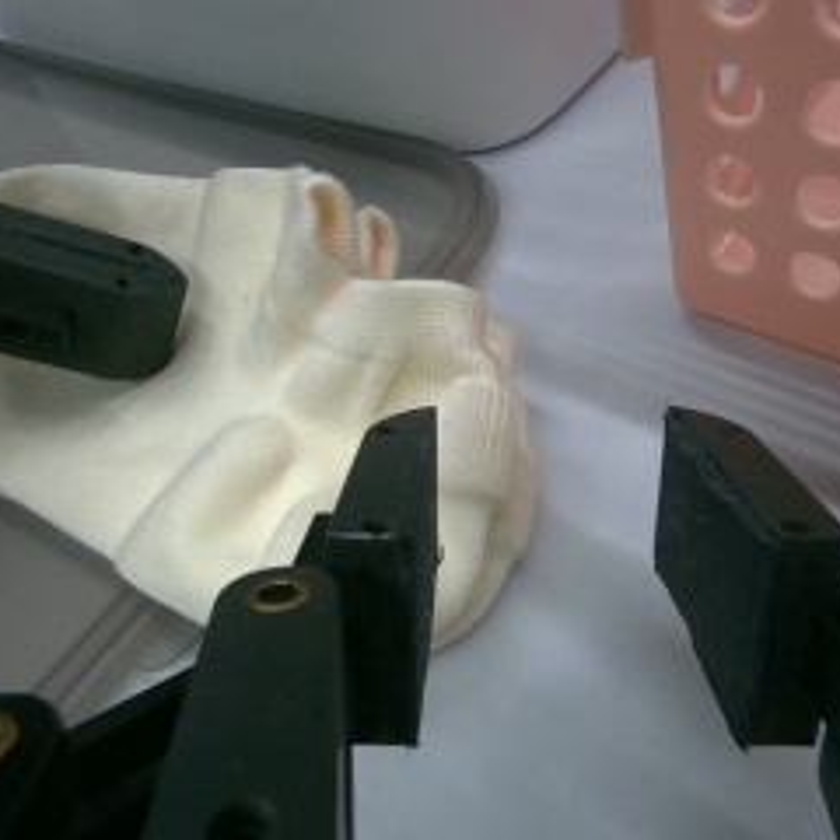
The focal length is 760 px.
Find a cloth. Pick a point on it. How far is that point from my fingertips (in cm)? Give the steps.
Where the fingertips would meet: at (544, 464), depth ≈ 11.2 cm
Cloth: at (183, 463), depth ≈ 13.3 cm
Forward = object depth - fingertip depth = 13.3 - 11.2 = 2.1 cm
Right of the fingertips ≈ -6.1 cm
Down from the fingertips ≈ 0.1 cm
Distance = sqrt(forward^2 + right^2 + down^2) = sqrt(2.1^2 + (-6.1)^2 + 0.1^2) = 6.5 cm
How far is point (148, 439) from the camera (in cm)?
14.3
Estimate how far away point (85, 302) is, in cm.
13.1
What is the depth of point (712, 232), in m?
0.133
